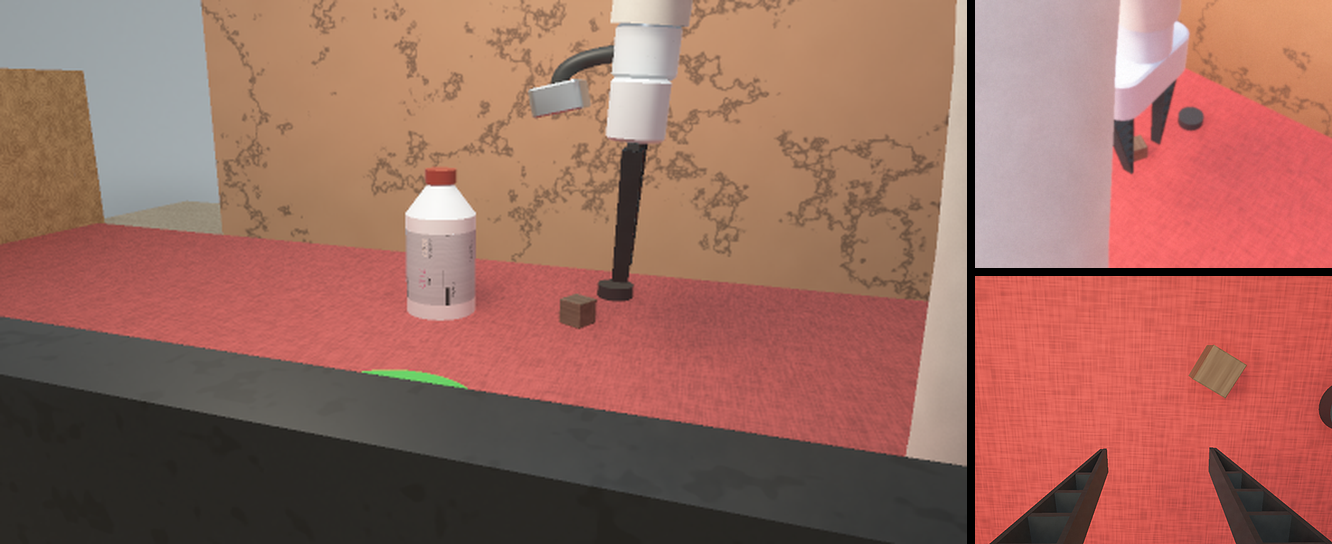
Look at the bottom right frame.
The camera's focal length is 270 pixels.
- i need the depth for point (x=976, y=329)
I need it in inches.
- I'd say 7.4 inches.
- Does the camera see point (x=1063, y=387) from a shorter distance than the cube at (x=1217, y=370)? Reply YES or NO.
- NO
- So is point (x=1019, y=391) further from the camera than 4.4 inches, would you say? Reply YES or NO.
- YES
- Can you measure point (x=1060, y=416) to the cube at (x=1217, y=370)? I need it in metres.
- Just about 0.118 metres.
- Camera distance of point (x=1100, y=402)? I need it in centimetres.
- 19.9 centimetres from the camera.
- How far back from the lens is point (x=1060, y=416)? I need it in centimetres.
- Close to 20.1 centimetres.
